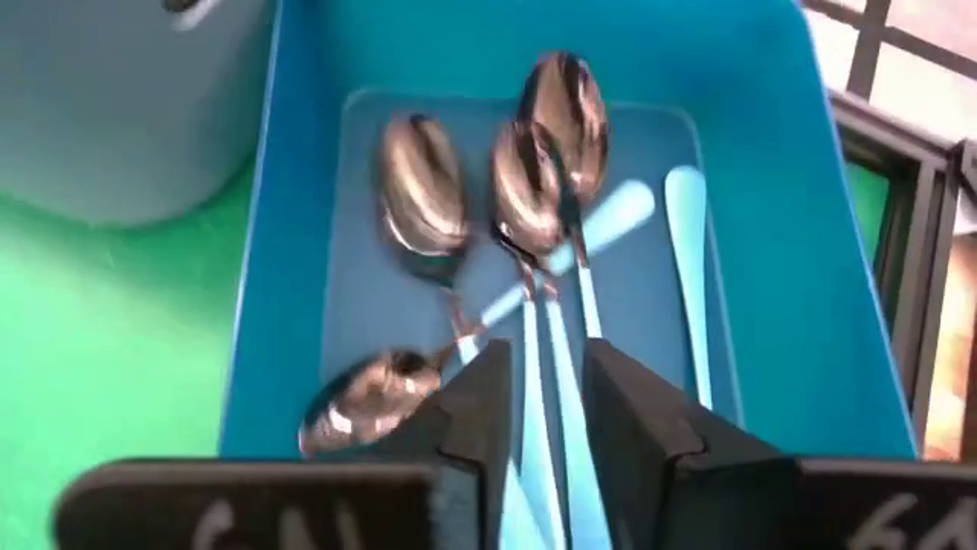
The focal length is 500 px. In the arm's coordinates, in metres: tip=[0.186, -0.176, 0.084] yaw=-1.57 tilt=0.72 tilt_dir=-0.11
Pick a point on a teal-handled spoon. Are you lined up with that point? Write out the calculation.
Teal-handled spoon: at (535, 307)
Going straight down, the gripper lands at: (498, 406)
Error right in the image ≈ 0.014 m
Error up in the image ≈ 0.039 m
Image right, in the arm's axes = (cos(yaw), sin(yaw)) = (cos(-1.57), sin(-1.57)) = (0.001, -1.000)
Image up, in the arm's axes = (-sin(yaw), cos(yaw)) = (1.000, 0.001)
Move = error right · image right + error up · image up = 0.014 · (0.001, -1.000) + 0.039 · (1.000, 0.001) = (0.039, -0.014) m
New position = tip + move = (0.186, -0.176) + (0.039, -0.014) = (0.225, -0.190) m
Distance to move = √(0.039² + (-0.014)²) = 0.041 m
Lined up (within 0.02 m)? 0.041 ≥ 0.02, so no
